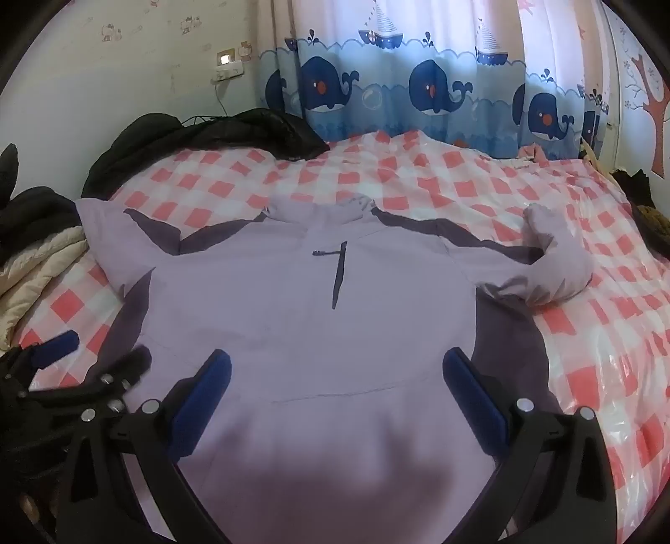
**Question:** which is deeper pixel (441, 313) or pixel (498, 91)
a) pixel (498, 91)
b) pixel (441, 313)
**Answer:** a

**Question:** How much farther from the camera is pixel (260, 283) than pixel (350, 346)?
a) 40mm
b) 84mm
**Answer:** b

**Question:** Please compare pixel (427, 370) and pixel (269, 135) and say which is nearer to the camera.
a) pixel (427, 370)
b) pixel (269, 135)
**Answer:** a

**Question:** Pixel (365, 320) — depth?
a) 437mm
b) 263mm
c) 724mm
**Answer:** b

